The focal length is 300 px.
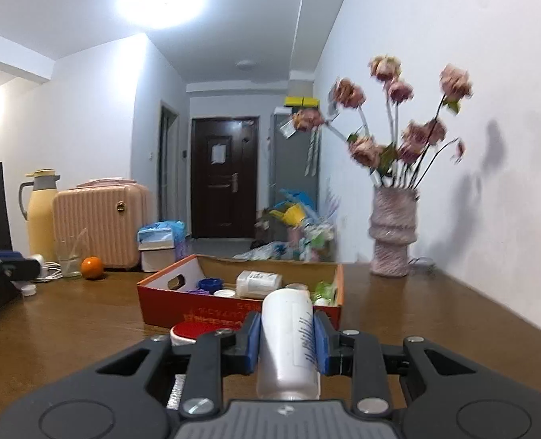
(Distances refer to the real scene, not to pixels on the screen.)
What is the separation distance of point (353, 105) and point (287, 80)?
4.311m

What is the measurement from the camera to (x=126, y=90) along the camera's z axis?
2.692 m

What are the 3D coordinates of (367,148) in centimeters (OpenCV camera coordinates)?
(19.7, -14.9, 57.9)

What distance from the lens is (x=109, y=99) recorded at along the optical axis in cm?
269.1

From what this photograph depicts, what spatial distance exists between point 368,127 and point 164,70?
10.285ft

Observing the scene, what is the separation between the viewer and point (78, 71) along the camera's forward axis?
2.639m

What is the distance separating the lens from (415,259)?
96.5 cm

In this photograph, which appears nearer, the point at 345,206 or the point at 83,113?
the point at 345,206

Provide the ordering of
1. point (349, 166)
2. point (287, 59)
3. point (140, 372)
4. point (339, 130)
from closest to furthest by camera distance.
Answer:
point (140, 372)
point (349, 166)
point (339, 130)
point (287, 59)

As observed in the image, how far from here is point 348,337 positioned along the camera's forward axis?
93 mm

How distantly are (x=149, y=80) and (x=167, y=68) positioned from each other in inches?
27.14

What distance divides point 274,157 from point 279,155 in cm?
6.1

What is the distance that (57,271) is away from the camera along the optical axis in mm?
680

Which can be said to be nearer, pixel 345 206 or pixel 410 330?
pixel 410 330

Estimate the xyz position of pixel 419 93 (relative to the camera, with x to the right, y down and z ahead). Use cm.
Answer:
(53.6, -48.1, 93.0)

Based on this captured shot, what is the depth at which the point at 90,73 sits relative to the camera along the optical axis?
8.694 feet

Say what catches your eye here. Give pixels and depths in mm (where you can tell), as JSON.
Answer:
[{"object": "red-topped white disc", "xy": [190, 330]}, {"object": "white plastic bottle", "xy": [288, 344], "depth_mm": 110}]

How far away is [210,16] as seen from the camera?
246.9 centimetres
